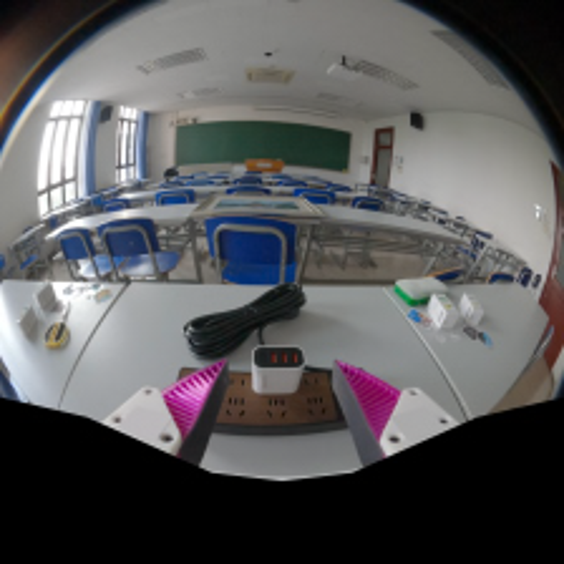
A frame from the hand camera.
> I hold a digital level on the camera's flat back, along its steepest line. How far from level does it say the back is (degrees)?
59
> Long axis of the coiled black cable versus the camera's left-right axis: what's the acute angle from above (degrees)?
40
